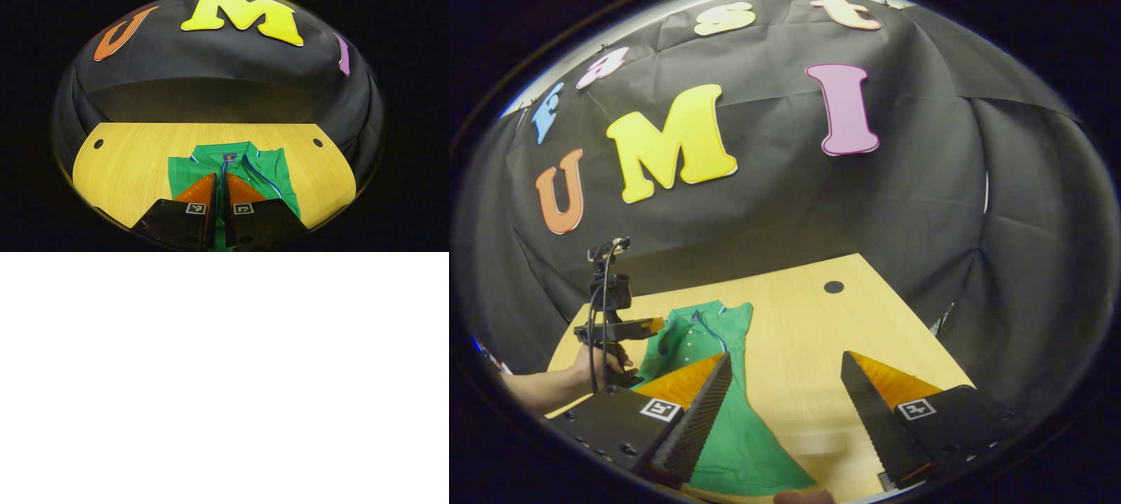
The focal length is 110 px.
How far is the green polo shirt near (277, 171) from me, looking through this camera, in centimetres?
approx. 22.3 cm
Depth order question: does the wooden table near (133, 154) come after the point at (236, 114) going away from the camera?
no
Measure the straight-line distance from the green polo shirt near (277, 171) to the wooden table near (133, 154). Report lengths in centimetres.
approx. 38.3 cm
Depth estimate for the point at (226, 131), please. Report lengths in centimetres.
approx. 34.6 cm
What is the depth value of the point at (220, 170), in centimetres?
approx. 22.4 cm
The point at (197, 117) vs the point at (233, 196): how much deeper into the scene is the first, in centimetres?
approx. 26.7 cm
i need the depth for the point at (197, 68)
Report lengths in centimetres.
approx. 23.4 cm
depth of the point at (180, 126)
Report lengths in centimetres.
approx. 34.8 cm
